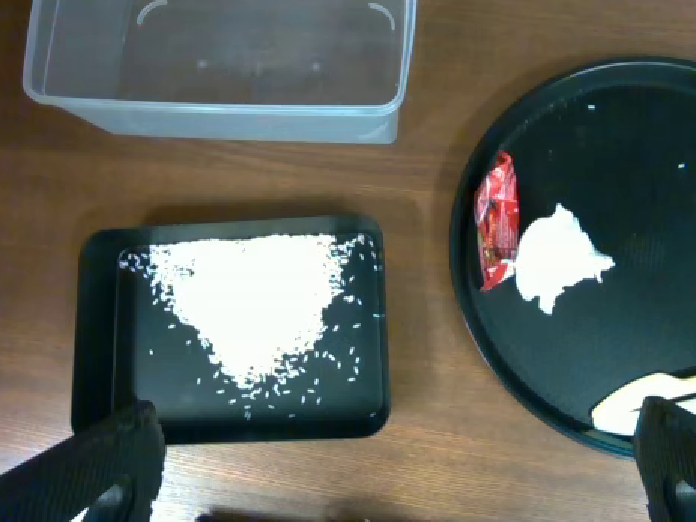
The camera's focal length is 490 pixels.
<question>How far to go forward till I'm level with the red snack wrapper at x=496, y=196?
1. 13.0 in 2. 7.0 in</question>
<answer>1.</answer>
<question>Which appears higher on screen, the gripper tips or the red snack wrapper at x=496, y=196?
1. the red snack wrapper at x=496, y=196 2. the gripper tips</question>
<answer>1.</answer>
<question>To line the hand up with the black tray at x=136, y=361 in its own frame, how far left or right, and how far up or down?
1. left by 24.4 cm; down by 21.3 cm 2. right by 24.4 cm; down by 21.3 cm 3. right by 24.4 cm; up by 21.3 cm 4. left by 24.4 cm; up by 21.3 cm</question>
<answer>1.</answer>
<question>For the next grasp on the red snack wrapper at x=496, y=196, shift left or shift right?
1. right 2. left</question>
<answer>1.</answer>
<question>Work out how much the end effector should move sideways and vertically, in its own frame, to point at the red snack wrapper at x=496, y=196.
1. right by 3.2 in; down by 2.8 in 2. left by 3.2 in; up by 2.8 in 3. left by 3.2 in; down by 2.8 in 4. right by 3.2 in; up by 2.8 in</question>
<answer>1.</answer>
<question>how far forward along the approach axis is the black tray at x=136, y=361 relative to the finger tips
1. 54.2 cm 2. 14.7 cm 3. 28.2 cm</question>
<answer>3.</answer>
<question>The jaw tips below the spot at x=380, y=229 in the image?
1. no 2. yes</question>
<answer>2.</answer>
